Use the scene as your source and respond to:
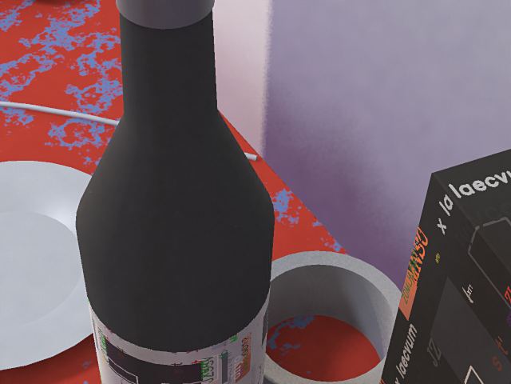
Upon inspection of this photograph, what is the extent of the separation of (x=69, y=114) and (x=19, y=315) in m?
0.179

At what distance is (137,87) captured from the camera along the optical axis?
284 millimetres

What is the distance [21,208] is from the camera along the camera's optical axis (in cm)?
58.8

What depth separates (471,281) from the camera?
0.336m

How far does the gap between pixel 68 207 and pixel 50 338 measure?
0.103 m

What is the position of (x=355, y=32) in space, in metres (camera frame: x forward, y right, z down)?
(0.988, 0.110, -0.175)

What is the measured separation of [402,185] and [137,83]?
2.527ft

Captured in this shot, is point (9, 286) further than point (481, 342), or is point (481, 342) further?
point (9, 286)

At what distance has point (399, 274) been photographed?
110.7cm

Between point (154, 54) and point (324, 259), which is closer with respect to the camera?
point (154, 54)

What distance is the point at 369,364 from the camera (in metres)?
0.520

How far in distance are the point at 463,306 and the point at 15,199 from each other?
34.1 cm

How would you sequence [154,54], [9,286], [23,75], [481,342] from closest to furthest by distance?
[154,54] < [481,342] < [9,286] < [23,75]

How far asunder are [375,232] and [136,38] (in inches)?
34.35

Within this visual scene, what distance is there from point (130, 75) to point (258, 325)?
129 millimetres

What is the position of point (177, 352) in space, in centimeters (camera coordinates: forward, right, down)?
(34.5, -3.0, 6.1)

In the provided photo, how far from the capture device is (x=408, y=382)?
0.416 m

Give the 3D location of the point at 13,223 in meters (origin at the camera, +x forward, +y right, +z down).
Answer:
(0.580, -0.156, 0.020)

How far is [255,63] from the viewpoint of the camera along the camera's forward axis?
1222mm

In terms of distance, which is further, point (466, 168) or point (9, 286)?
point (9, 286)

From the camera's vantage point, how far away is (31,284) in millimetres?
547

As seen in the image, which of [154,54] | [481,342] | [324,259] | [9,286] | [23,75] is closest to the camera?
[154,54]

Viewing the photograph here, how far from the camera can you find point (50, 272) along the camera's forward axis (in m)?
0.554
